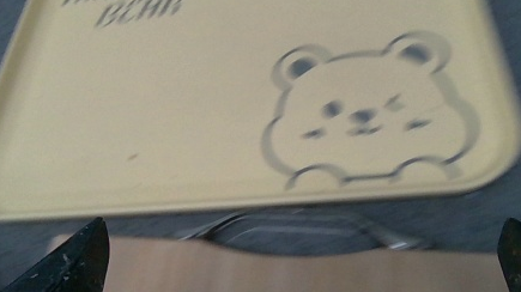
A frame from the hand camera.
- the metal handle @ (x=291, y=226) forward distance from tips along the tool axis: 92 mm
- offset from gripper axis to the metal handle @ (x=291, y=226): right: 9 mm; down: 81 mm
